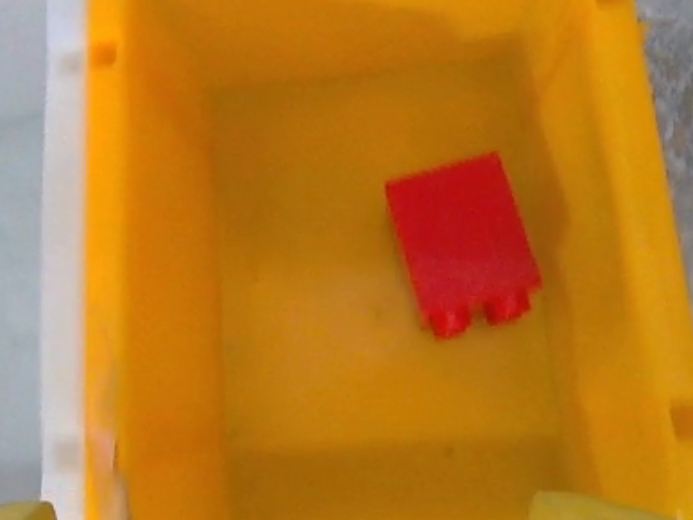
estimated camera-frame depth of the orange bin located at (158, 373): 15.9 cm.
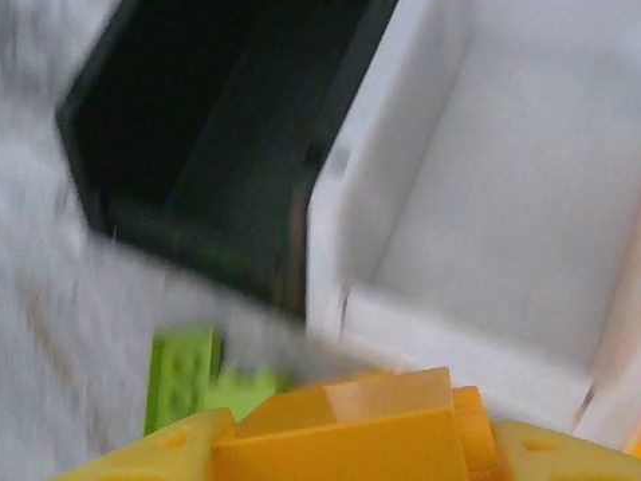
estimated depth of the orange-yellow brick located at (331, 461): 7.1 cm.
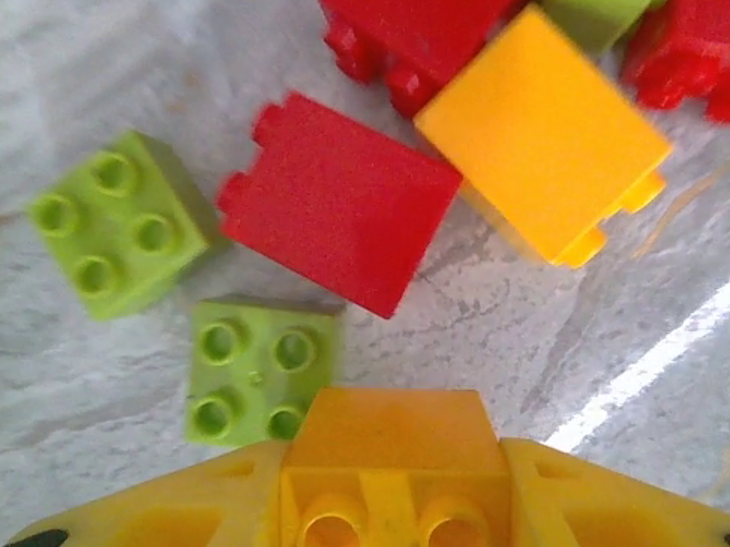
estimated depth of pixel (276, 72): 14.6 cm.
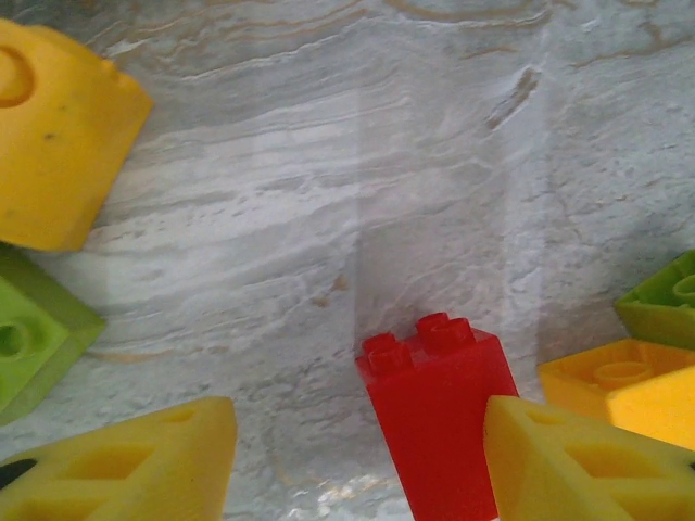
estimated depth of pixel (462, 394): 9.9 cm.
